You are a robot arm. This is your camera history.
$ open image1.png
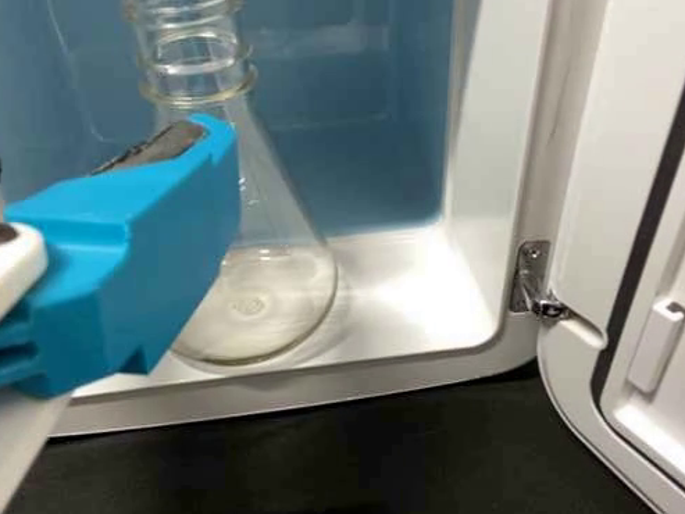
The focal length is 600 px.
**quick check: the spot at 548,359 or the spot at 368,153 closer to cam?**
spot at 548,359

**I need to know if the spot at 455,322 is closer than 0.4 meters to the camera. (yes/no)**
yes

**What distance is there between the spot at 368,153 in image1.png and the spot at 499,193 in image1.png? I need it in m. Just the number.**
0.161

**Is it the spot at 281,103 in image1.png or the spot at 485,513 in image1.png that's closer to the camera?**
spot at 485,513 in image1.png

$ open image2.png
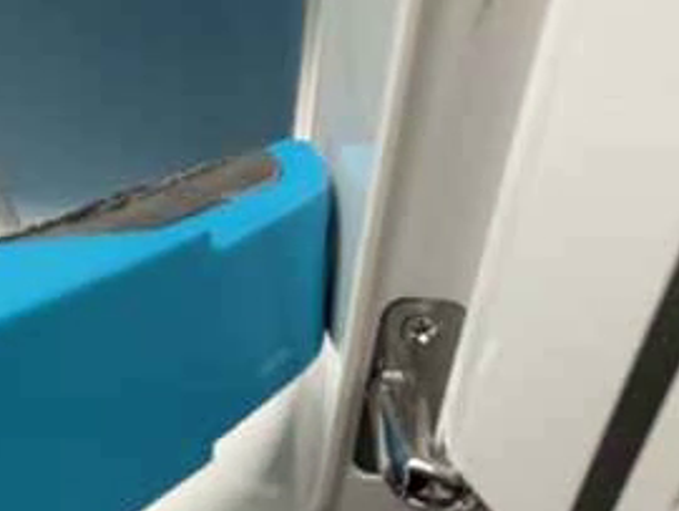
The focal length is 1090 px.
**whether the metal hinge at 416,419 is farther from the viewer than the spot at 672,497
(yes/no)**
yes

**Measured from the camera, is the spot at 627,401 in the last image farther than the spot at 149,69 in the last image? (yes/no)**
no

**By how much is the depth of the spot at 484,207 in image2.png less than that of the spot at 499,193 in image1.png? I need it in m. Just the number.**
0.085

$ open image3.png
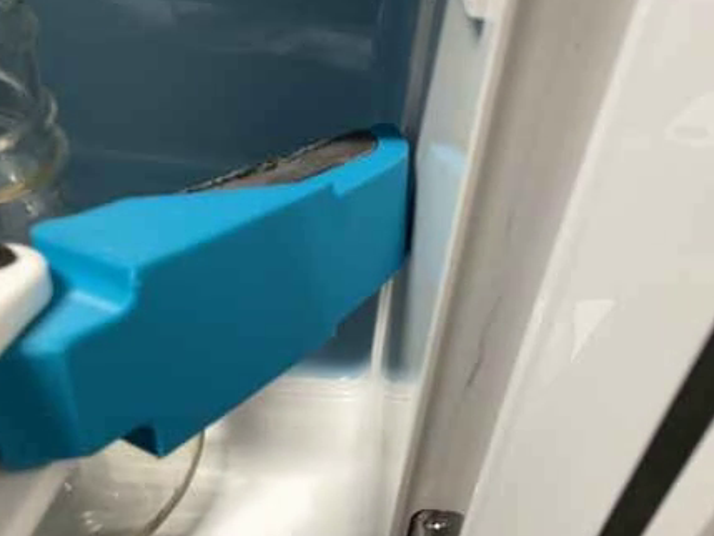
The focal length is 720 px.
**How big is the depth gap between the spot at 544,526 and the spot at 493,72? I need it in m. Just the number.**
0.021

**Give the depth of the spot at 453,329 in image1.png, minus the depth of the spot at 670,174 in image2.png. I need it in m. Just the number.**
0.152

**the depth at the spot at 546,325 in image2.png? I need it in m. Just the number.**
0.125

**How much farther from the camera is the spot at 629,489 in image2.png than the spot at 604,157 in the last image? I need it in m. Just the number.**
0.024

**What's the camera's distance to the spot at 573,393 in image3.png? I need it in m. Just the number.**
0.106

